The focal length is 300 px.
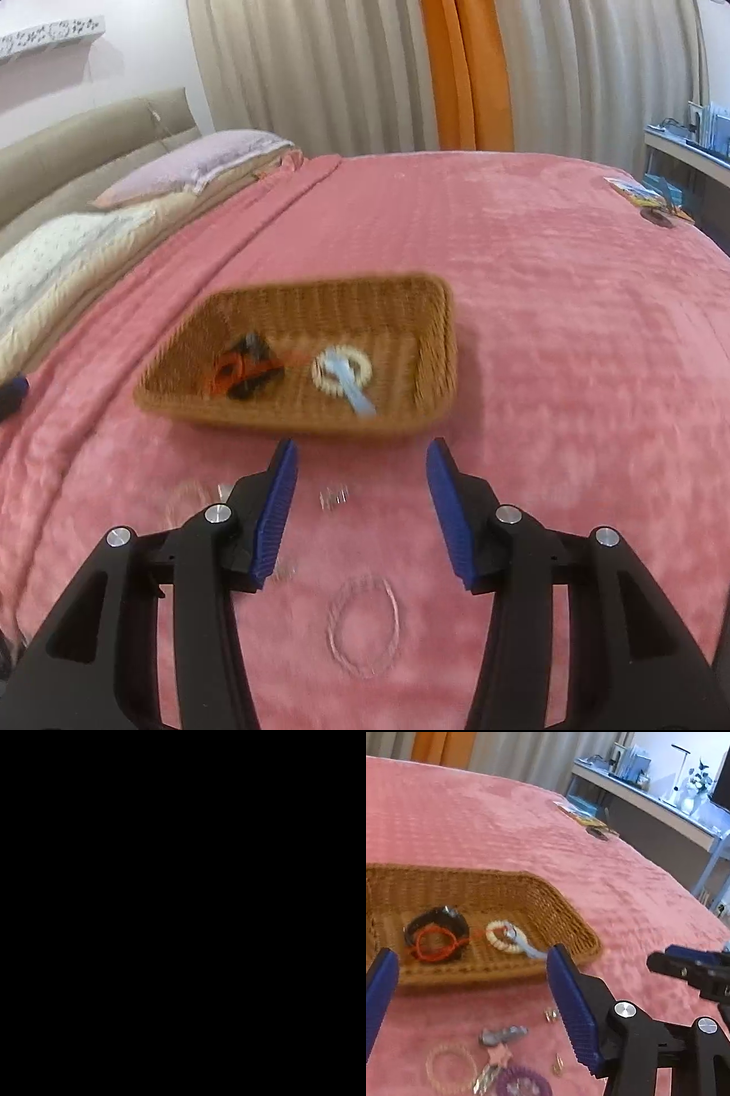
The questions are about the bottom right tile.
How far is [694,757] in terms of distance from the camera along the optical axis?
183.3cm

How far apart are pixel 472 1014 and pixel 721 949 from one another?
0.654m

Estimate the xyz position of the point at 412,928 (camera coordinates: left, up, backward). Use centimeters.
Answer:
(14.3, -1.8, -29.9)

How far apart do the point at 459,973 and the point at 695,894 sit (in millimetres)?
1562

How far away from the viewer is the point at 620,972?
0.444m

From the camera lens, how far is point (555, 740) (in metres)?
2.052

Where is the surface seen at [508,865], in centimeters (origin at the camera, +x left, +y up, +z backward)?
(7.7, 9.5, -58.3)

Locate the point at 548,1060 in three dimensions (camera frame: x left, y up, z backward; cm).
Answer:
(-0.8, -14.7, -27.9)

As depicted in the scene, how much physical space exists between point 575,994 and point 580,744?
8.095ft

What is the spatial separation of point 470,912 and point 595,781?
1963 millimetres

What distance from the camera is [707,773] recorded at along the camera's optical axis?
5.791ft

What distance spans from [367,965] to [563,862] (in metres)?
0.562

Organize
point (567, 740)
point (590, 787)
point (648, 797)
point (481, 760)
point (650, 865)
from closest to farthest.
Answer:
point (650, 865) < point (648, 797) < point (481, 760) < point (567, 740) < point (590, 787)

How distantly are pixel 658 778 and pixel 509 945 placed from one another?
230.8 cm

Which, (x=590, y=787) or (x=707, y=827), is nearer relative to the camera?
(x=707, y=827)

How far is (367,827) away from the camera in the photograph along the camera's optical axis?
20.01 inches

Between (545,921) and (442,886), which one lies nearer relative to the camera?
(442,886)

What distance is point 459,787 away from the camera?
1.010 m

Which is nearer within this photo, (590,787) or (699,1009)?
(699,1009)

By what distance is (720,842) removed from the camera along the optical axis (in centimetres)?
137.1

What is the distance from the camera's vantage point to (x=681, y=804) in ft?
6.462

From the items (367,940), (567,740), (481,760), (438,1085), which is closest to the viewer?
(438,1085)

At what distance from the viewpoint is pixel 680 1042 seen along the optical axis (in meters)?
0.082
